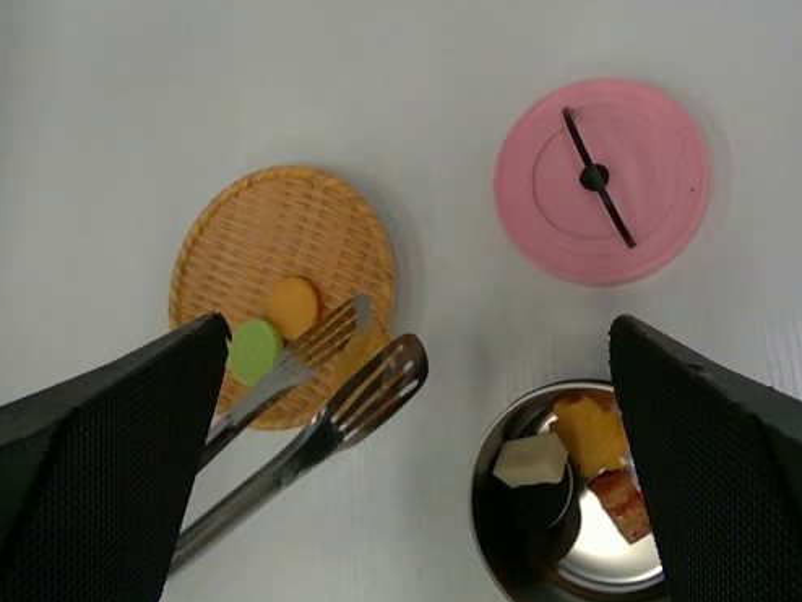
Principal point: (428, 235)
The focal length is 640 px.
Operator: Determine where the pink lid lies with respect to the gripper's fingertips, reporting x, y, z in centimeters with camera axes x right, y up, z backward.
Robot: 12.5, 8.1, -22.2
